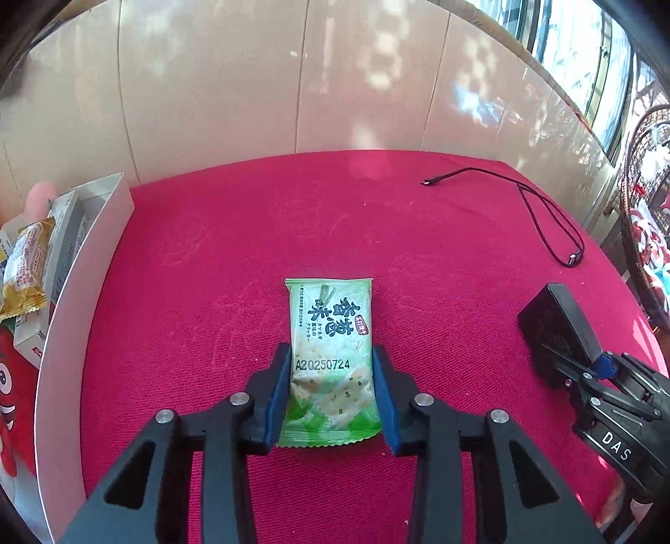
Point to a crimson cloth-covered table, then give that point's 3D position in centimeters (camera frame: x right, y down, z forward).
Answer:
[210,268], at (-8.2, -1.0, 15.9)

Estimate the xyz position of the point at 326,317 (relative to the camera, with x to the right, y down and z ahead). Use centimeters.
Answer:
(-0.3, 1.7, 12.8)

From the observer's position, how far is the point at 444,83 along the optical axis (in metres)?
0.264

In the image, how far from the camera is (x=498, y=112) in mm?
328

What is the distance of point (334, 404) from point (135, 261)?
174mm

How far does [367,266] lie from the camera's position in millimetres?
174

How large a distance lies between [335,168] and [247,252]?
0.511 ft

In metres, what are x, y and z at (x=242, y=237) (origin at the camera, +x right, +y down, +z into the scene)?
(-0.066, -0.034, 0.181)

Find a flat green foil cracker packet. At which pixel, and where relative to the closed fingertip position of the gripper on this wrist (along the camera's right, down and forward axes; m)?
(331, 343), offset (0.000, -0.007, -0.012)

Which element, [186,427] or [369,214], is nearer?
[186,427]

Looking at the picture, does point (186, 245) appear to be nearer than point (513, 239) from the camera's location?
Yes

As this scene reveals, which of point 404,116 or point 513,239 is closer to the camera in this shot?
point 513,239

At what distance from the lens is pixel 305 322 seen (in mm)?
126

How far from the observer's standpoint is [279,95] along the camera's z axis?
0.224 metres

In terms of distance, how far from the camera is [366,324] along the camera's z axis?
126mm

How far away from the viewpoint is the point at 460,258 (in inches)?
7.55

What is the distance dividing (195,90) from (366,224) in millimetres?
226

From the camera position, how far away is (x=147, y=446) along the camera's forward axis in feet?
0.165

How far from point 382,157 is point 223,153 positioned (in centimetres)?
20.0
